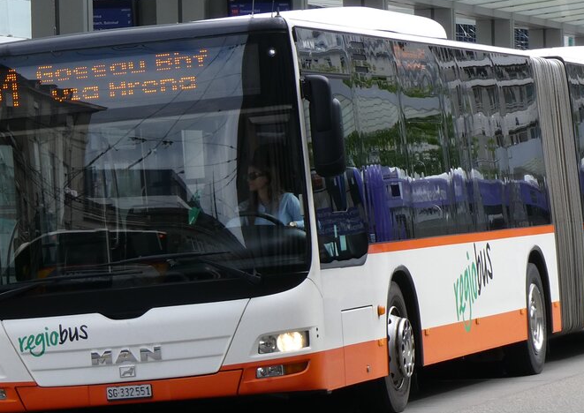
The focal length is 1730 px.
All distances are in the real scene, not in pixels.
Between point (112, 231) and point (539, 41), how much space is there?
23805 millimetres

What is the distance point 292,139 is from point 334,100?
0.38 metres

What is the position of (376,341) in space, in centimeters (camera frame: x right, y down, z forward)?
(57, 91, 1170)

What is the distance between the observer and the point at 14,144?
36.7ft

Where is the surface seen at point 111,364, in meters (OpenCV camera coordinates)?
(-1.13, 0.99, 10.80)

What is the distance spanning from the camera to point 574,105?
677 inches

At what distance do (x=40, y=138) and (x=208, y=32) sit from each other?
1288 mm

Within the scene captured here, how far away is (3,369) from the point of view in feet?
36.1

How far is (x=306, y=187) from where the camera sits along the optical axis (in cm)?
1081

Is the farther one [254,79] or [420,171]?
[420,171]

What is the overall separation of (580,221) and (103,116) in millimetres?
7138

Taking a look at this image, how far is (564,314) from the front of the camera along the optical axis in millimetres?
16243

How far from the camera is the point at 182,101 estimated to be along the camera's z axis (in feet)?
35.8

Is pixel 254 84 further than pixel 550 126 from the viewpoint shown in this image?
No

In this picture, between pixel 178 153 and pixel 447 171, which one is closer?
pixel 178 153

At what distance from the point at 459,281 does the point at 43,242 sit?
12.6ft

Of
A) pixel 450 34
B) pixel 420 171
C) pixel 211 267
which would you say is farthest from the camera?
pixel 450 34

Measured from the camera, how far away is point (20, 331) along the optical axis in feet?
35.9

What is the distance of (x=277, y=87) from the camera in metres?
10.9

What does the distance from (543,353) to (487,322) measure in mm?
1723

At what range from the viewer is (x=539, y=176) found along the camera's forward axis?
15.9m

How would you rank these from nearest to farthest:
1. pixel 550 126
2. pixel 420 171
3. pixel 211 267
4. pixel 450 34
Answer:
pixel 211 267
pixel 420 171
pixel 550 126
pixel 450 34

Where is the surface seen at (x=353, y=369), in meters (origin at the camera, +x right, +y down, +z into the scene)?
(0.40, 1.06, 11.32)
